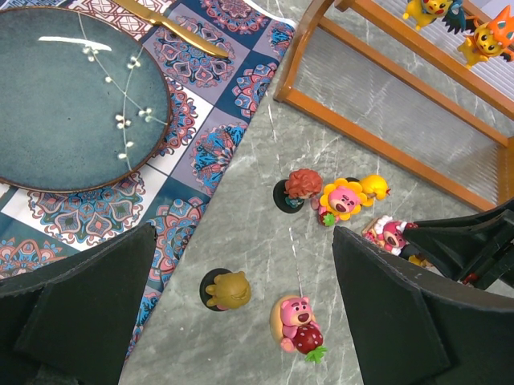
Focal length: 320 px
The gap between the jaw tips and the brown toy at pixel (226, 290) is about 17.8 cm.
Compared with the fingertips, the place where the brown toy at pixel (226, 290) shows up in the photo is lower.
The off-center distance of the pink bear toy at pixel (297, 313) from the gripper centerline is 5.2 cm to the right.
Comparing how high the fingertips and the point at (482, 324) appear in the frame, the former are higher.
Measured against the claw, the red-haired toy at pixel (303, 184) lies right.
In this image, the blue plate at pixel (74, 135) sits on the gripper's left.
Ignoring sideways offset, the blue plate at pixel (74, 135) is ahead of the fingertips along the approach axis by 17.4 cm.
